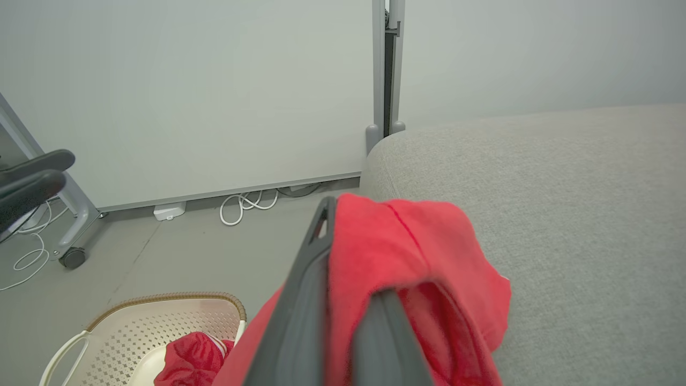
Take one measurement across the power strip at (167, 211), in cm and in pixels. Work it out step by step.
True size ≈ 10.2 cm
Endpoints: (154, 214), (185, 209)
Size in the image = √((185 − 154)² + (214 − 209)²) = 31 px
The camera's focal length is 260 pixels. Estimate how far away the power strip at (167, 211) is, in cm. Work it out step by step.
Depth = focal length × true size ÷ size in the image = 260 × 10.2 ÷ 31 = 85.5 cm
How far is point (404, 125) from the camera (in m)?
0.80
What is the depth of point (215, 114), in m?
0.71
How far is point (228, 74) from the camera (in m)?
0.65
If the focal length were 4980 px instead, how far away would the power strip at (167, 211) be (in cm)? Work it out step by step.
Depth = focal length × true size ÷ size in the image = 4980 × 10.2 ÷ 31 = 1638.6 cm
